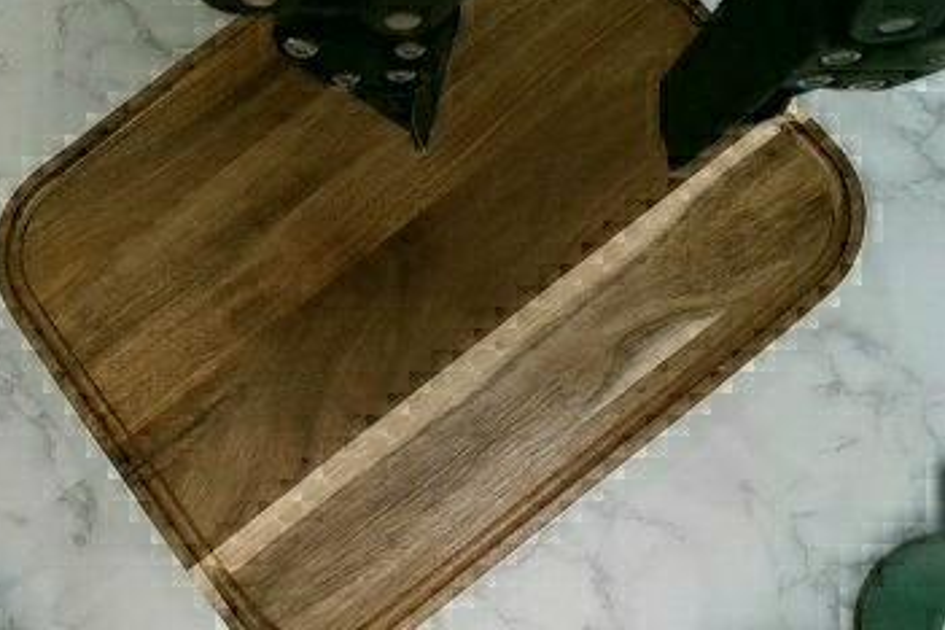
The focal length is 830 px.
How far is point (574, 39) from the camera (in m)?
0.451
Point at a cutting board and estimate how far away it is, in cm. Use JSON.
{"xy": [370, 337], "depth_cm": 42.7}
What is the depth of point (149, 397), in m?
0.430
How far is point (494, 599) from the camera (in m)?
0.415
